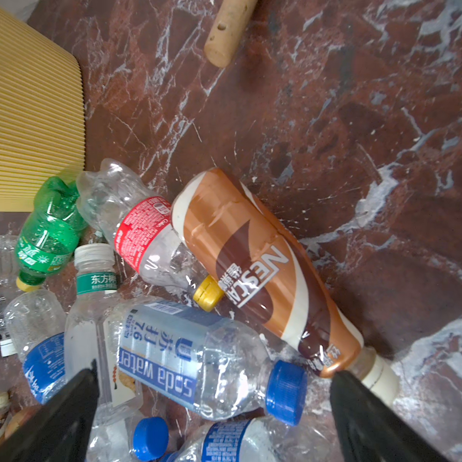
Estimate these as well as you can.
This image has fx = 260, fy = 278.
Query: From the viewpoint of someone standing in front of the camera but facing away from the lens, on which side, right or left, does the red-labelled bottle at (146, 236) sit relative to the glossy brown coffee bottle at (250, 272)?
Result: left
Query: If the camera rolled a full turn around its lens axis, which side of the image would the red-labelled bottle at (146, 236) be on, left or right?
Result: left
